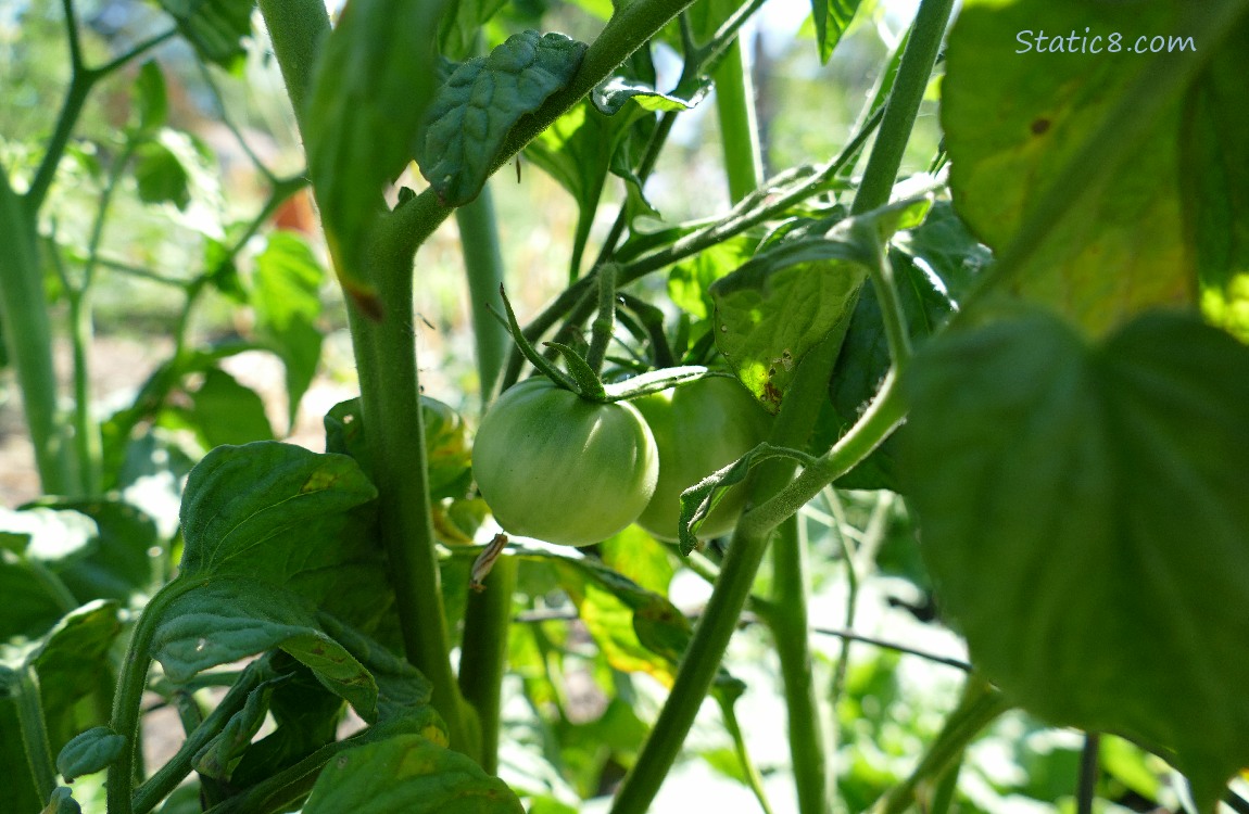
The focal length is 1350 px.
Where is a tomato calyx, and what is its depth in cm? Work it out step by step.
Location: (589, 376)
Edges: (514, 341), (731, 376)
Size in the image = sqrt((731 - 514)^2 + (376 - 341)^2) = 220 px
Actual size ≈ 6.4 cm
Distance from the camera = focal length * actual size / size in the image = 1350 * 6.4 / 220 = 39.3 cm
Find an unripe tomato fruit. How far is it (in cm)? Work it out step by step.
Location: (563, 465)
Edges: (475, 442), (652, 487)
Size in the image = sqrt((652 - 475)^2 + (487 - 442)^2) = 183 px
Actual size ≈ 5.4 cm
Distance from the camera = focal length * actual size / size in the image = 1350 * 5.4 / 183 = 39.8 cm
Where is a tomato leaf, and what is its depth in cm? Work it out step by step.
Location: (255, 632)
Edges: (165, 612), (375, 682)
Size in the image = sqrt((375 - 165)^2 + (682 - 612)^2) = 221 px
Actual size ≈ 5.9 cm
Distance from the camera = focal length * actual size / size in the image = 1350 * 5.9 / 221 = 36.0 cm
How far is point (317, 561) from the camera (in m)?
0.423
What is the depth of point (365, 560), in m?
0.444
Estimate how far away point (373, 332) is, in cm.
39.2
